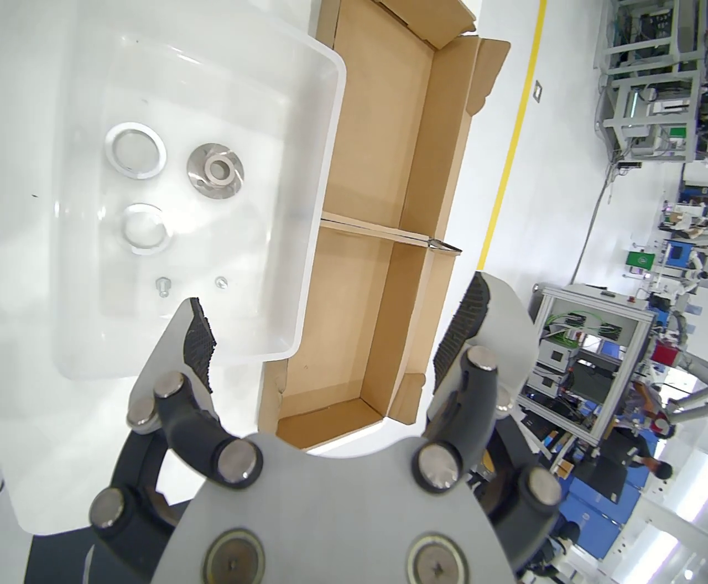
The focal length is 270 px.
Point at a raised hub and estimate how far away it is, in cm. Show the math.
Pixel: (214, 170)
Endpoints: (197, 190), (234, 153)
Size in pixels = √((234 - 197)² + (190 - 153)²) = 52 px
Actual size ≈ 5.5 cm
Depth = focal length × actual size / size in pixels = 270 × 5.5 / 52 = 28.6 cm
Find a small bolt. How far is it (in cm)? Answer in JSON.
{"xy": [162, 287], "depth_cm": 28.7}
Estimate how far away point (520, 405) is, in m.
2.949
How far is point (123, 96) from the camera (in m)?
0.229
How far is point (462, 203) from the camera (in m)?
1.650
